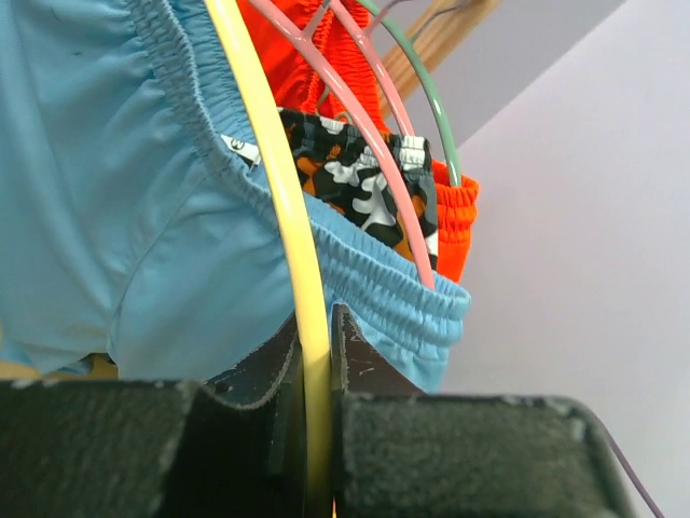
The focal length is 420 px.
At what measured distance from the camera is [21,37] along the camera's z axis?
0.780 ft

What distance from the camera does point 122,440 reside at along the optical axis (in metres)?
0.03

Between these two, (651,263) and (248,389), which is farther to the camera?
(651,263)

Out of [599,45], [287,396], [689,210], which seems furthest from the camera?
[599,45]

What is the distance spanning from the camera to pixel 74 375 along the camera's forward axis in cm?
49.9

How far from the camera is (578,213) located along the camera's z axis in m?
0.75

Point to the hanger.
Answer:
(283, 205)

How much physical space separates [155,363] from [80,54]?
0.24 metres

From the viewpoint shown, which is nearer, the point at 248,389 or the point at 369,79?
the point at 248,389

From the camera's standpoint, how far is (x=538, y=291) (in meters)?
0.80

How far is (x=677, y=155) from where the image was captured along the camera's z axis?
65.0 cm

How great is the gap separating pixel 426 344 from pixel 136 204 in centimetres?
21.2

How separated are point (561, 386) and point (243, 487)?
84.5 centimetres

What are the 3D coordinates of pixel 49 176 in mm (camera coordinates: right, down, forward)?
(-221, -64, 313)

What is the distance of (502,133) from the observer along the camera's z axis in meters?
0.86

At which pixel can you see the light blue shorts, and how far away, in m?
[129, 216], 0.296 m

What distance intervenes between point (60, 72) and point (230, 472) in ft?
0.93

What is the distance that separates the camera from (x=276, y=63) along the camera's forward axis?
0.41 metres

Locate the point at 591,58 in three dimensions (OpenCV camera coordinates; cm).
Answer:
(44.2, -36.2, 74.4)
